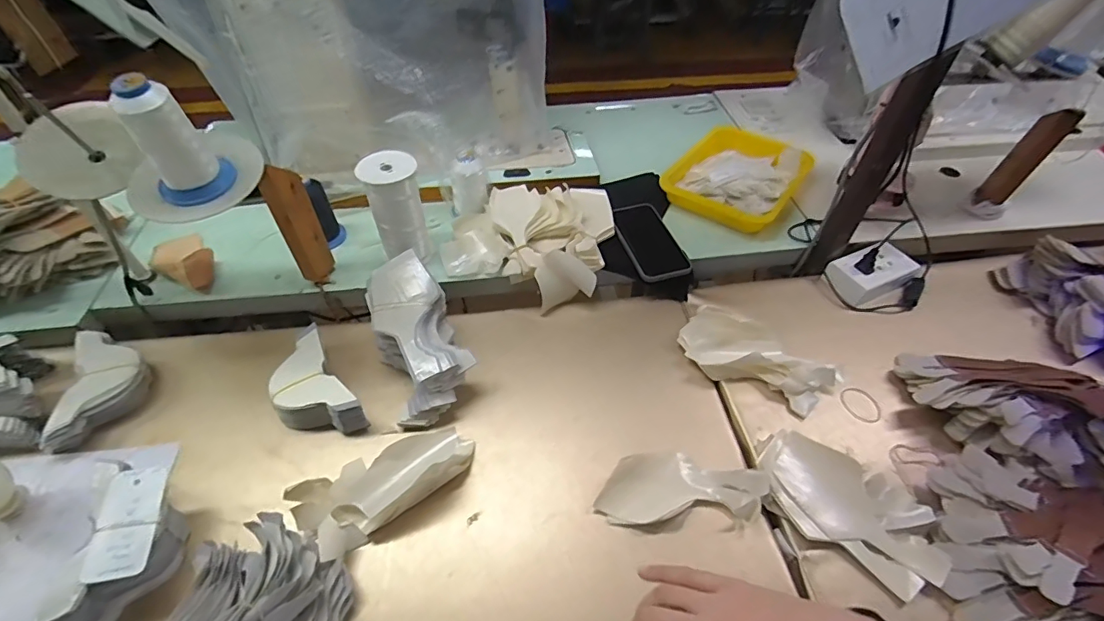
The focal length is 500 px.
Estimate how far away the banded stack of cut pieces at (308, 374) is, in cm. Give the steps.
Edges: (306, 328), (364, 430)
Real size ≈ 14.8 cm
Apparent size = √((364 − 306)² + (430 − 328)²) = 117 px
Distance from the camera = focal length × real size / apparent size = 500 × 14.8 / 117 = 63.2 cm
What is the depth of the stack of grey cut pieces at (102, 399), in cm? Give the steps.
Edges: (102, 332), (59, 452)
Real size ≈ 16.1 cm
Apparent size = √((102 − 59)² + (452 − 332)²) = 127 px
Distance from the camera = focal length × real size / apparent size = 500 × 16.1 / 127 = 63.4 cm
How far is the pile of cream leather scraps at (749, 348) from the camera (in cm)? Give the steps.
Edges: (686, 307), (841, 380)
Real size ≈ 23.0 cm
Apparent size = √((841 − 686)² + (380 − 307)²) = 171 px
Distance from the camera = focal length × real size / apparent size = 500 × 23.0 / 171 = 67.3 cm
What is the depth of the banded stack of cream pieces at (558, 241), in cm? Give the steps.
Edges: (492, 227), (615, 227)
Real size ≈ 19.4 cm
Apparent size = 615 − 492 = 123 px
Distance from the camera = focal length × real size / apparent size = 500 × 19.4 / 123 = 78.9 cm
